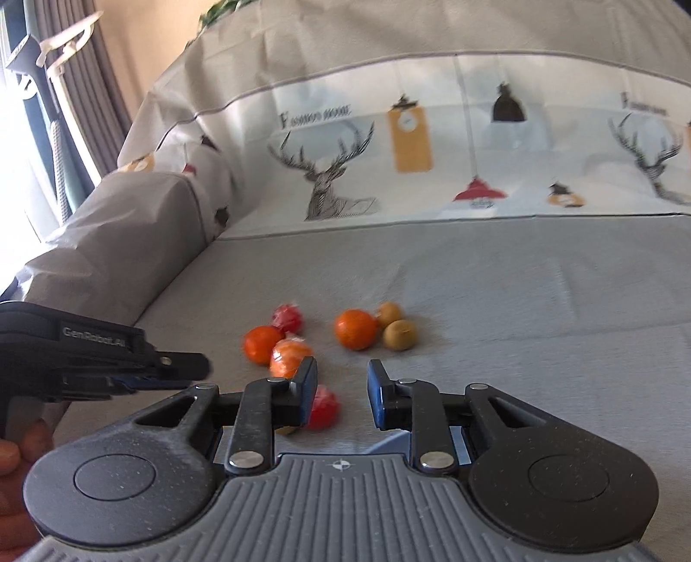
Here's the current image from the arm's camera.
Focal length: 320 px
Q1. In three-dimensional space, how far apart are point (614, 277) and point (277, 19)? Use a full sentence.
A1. The vector from point (614, 277) to point (277, 19) has a length of 0.654m.

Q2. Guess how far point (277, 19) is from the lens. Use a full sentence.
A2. From where the picture was taken, point (277, 19) is about 0.426m away.

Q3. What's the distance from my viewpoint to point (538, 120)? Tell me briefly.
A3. Looking through the camera, point (538, 120) is about 0.396m away.

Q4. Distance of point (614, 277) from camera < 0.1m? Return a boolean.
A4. False

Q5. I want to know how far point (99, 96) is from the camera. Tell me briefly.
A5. Judging by eye, point (99, 96) is 0.639m from the camera.

